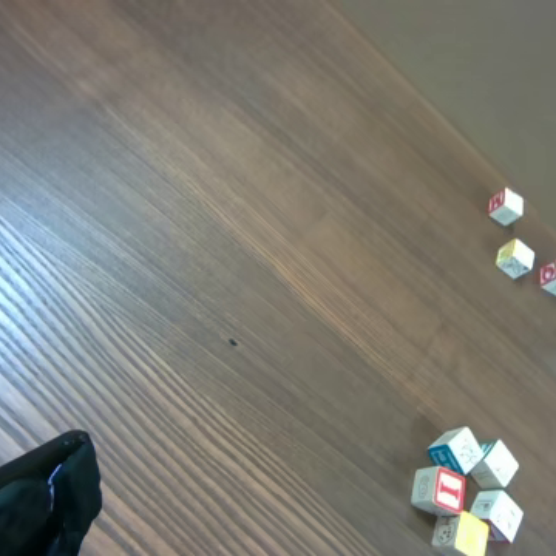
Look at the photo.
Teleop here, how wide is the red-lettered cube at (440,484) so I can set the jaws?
about 0.042 meters
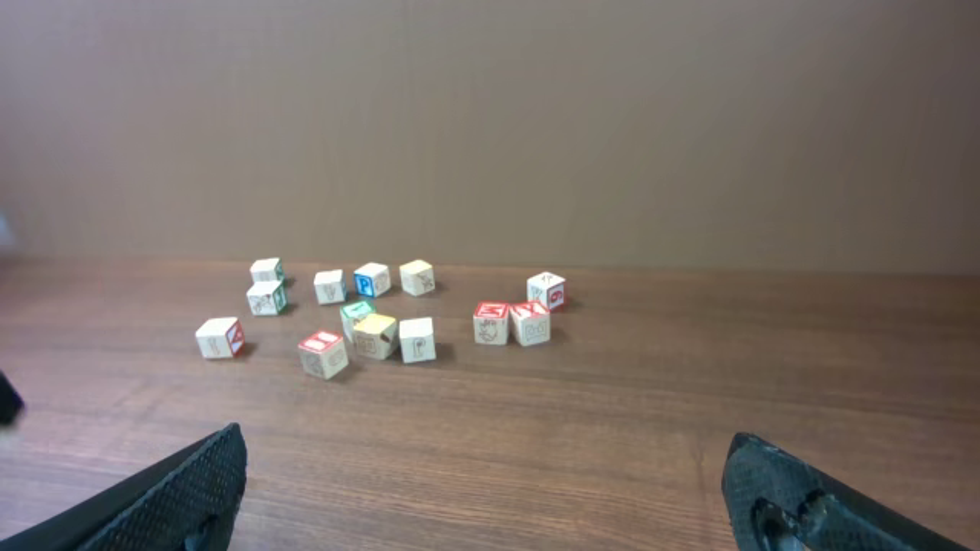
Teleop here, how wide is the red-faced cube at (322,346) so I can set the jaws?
about 0.039 meters
